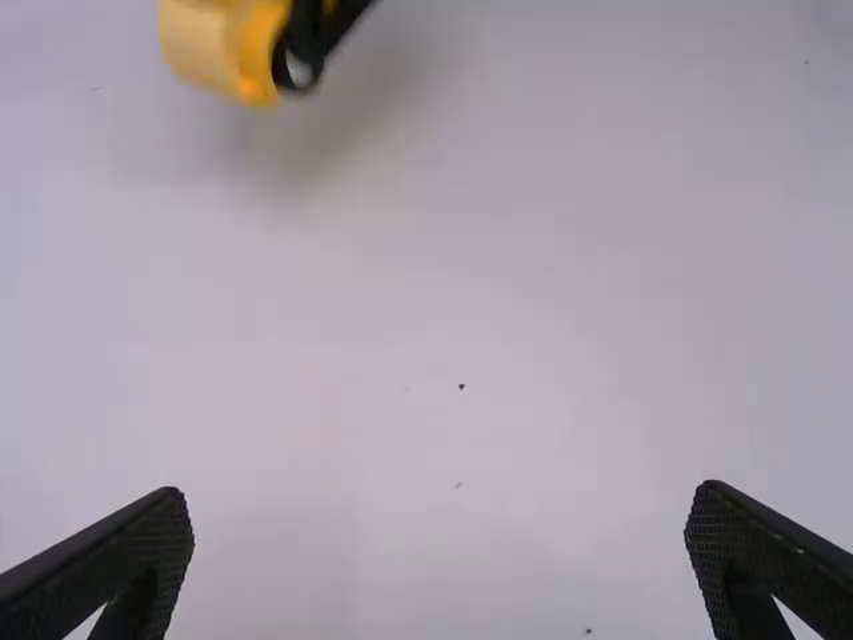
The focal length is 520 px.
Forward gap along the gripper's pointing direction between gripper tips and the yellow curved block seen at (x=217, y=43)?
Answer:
About 0.136 m
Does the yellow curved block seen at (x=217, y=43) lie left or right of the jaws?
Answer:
Left
